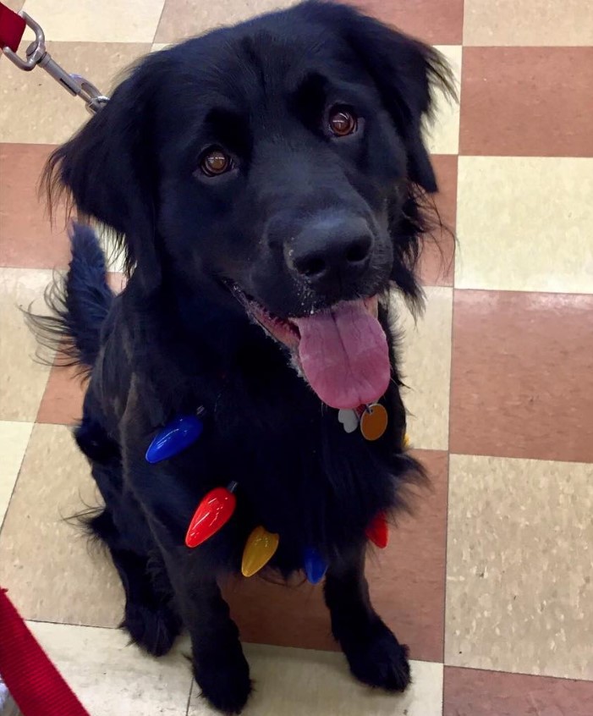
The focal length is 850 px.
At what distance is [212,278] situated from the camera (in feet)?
3.49

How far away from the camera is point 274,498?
121 cm

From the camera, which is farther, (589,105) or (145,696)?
(589,105)

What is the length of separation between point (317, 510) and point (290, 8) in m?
0.70

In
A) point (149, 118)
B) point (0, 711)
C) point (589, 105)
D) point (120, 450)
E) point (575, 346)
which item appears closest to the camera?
point (0, 711)

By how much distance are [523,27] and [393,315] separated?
139cm

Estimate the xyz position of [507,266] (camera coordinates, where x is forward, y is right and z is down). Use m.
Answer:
(1.95, 0.49, -0.21)

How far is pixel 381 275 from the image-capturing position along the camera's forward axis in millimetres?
1002

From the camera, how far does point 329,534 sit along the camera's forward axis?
48.8 inches

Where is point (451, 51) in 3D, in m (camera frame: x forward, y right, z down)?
(2.30, 0.42, -0.83)

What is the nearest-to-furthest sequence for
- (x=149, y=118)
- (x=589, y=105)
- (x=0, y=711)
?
1. (x=0, y=711)
2. (x=149, y=118)
3. (x=589, y=105)

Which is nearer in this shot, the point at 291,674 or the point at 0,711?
the point at 0,711

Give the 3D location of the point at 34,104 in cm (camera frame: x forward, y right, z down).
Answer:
(235, -73, -70)

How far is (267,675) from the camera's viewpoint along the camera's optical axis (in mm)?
1508

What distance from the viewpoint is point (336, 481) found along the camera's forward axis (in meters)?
1.21

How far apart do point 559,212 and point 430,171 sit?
0.94m

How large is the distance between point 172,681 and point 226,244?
879mm

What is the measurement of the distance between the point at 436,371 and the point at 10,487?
0.93 metres

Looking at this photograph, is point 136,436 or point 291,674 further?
point 291,674

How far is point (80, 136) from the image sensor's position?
113cm

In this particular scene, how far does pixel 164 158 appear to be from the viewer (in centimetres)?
108

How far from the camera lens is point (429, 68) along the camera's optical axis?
4.03 feet

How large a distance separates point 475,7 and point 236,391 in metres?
1.75
